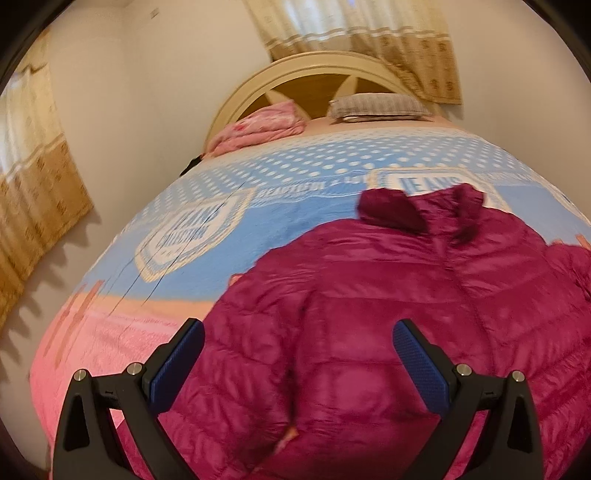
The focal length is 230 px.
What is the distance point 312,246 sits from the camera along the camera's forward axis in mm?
301

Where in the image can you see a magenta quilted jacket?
(406, 314)

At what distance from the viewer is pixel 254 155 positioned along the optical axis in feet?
3.06

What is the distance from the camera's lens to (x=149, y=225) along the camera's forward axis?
61.8 cm

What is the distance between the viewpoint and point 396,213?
275 millimetres

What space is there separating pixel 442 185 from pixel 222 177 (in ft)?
2.38

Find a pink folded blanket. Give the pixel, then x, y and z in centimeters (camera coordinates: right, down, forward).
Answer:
(259, 127), at (-21.8, -71.8, 114.3)

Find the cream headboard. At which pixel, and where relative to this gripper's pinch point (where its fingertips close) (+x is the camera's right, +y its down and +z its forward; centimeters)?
[314,66], offset (11.9, -133.4, 105.2)

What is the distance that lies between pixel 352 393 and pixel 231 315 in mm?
155

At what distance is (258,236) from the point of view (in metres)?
0.40

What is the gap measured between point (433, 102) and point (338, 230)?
1.67 metres

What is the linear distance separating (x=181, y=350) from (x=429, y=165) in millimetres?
655

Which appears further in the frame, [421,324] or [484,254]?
[484,254]

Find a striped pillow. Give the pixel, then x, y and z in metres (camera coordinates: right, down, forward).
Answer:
[377, 105], at (0.470, -0.872, 1.073)

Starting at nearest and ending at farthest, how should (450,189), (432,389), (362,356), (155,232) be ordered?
(432,389) → (362,356) → (450,189) → (155,232)

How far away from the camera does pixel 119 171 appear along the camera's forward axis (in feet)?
4.20

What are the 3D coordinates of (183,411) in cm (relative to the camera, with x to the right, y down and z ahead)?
(-11.4, 15.7, 16.5)

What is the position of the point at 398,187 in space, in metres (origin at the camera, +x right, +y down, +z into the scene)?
(0.216, -0.142, 0.440)

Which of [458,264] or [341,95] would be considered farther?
[341,95]

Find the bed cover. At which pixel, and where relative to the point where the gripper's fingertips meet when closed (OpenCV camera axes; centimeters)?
[229,236], offset (-13.1, -6.8, 29.6)

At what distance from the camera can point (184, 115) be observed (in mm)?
1519

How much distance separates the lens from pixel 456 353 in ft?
0.47
